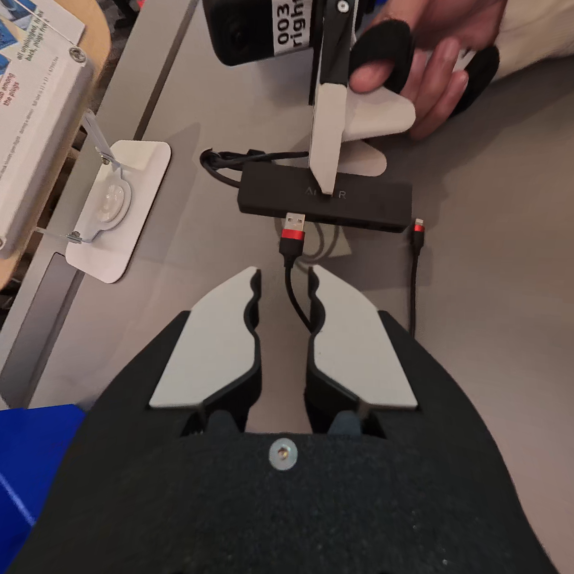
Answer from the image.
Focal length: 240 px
Which is farther away in this picture, point (525, 359) or point (384, 315)?

point (525, 359)

Which is farther away in this picture, point (54, 329) or point (476, 406)?

point (54, 329)

Which is farther away in this picture, point (133, 207) or point (413, 278)?

point (133, 207)

How long would a straight line from point (384, 315) to point (525, 359) be? (in m) Roughly is fine.

0.15 metres

Let me know whether point (47, 171) is farther from the camera than 0.5 metres. Return a boolean.

false

Point (413, 278) is how far from point (133, 207)? (in m) Roughly is fine.

0.39 metres

Work out how far point (54, 329) is from point (47, 171). (in m) Roughly is fine.

0.27 metres

